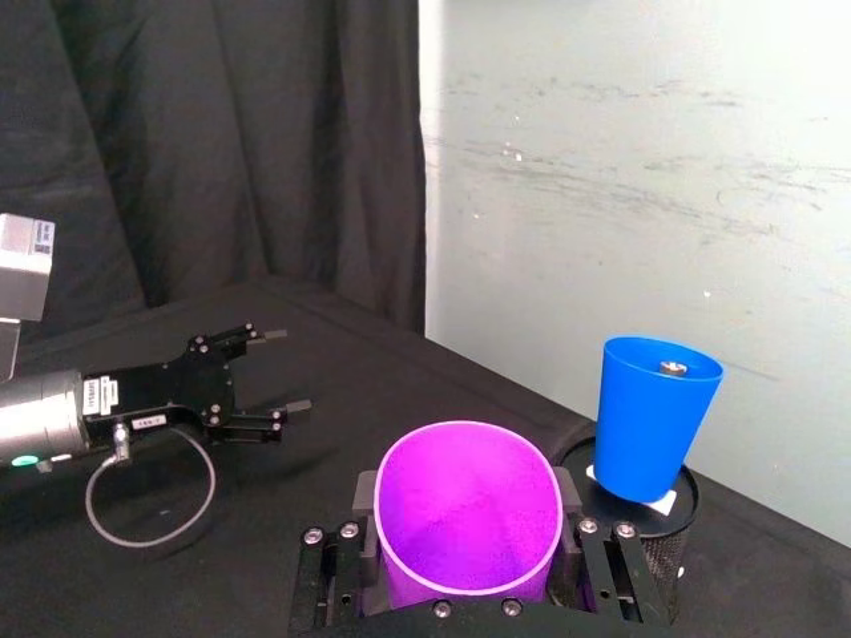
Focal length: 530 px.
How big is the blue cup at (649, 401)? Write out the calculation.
Real span ≈ 9.5 cm
Edge pixels: (618, 496), (669, 344)
Span in the image = √((669 - 618)² + (496 - 344)²) = 160 px
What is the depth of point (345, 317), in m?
0.75
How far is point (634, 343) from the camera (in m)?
0.32
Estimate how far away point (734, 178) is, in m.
0.63
